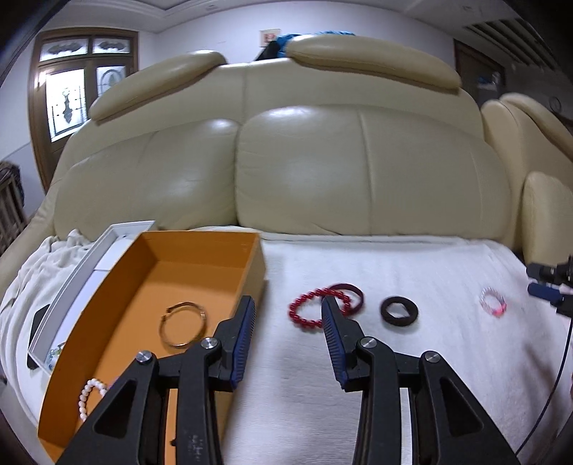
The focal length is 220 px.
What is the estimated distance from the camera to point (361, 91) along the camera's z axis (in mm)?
416

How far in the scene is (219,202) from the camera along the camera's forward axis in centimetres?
41.8

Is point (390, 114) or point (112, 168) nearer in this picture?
point (390, 114)

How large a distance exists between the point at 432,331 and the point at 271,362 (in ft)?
0.612

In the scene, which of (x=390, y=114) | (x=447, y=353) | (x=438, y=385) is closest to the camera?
(x=438, y=385)

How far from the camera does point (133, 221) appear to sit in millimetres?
396

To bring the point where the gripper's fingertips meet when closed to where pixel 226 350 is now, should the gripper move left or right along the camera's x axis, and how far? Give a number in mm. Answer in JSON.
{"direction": "left", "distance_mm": 22}

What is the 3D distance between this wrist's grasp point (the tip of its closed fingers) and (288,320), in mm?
119

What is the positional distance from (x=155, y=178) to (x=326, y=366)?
466mm

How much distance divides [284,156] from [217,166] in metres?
0.140

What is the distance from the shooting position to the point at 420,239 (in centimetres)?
34.9

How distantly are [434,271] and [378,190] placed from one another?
0.537ft

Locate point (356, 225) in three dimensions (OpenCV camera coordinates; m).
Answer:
(0.119, -0.034, 0.359)

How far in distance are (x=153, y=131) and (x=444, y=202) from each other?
2.410ft

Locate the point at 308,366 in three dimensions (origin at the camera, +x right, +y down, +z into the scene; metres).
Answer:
(0.021, 0.118, 0.191)

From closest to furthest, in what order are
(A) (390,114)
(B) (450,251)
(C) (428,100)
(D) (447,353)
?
1. (D) (447,353)
2. (B) (450,251)
3. (A) (390,114)
4. (C) (428,100)

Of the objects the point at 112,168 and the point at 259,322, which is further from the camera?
the point at 112,168

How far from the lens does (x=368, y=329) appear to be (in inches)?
8.60

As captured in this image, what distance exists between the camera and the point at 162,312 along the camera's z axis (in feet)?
0.805

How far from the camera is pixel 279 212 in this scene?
38.6 cm

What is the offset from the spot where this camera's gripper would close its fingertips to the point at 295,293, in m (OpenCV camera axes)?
(0.011, 0.026, 0.141)

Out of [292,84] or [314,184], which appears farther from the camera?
[292,84]

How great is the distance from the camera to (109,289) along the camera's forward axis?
0.732 feet

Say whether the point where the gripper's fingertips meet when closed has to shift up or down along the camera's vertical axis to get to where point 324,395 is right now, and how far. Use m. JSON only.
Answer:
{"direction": "down", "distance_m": 0.102}

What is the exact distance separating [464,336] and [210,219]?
18.41 inches

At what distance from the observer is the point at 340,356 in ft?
0.247

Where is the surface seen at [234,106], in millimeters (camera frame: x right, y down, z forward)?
(-133, -355, 467)
